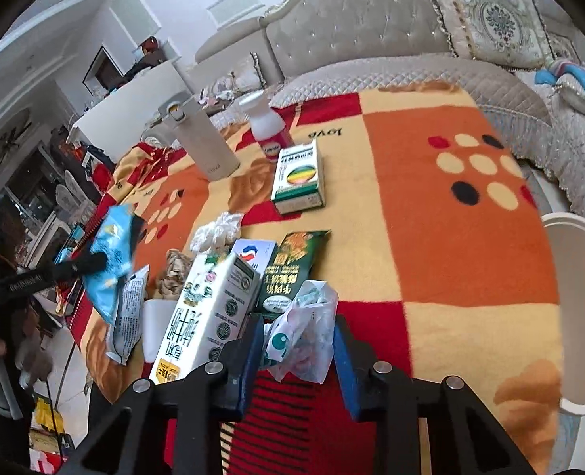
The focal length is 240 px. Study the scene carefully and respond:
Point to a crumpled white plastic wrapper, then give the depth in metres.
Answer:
(304,331), 0.101 metres

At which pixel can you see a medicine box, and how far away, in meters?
[299, 176], 0.257 meters

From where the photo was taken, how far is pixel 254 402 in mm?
148

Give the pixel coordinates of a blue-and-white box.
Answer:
(252, 255)

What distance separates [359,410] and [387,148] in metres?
0.290

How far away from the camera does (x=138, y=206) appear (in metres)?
0.567

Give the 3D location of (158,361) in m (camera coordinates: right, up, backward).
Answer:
(-0.095, -0.085, -0.137)

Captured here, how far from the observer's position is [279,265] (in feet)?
0.637

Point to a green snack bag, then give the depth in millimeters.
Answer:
[290,271], 186 millimeters

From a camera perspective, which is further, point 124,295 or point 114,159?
point 114,159

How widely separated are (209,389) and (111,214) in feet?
0.772

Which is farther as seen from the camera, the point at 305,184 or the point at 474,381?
the point at 305,184

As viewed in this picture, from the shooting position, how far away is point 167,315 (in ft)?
0.622

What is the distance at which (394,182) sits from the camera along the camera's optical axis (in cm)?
23.4

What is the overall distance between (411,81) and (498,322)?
98.5 centimetres

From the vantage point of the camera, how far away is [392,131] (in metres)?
0.298

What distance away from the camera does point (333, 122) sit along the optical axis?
38.3cm

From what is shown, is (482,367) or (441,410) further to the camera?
(482,367)

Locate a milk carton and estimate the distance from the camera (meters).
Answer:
(206, 310), 0.147 meters

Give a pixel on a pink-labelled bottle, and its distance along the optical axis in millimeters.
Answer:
[266,129], 324 millimeters

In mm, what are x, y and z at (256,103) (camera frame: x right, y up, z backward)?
(-48, 184, -297)

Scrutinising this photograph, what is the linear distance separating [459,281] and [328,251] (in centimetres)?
11.3

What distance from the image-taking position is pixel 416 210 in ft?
0.658
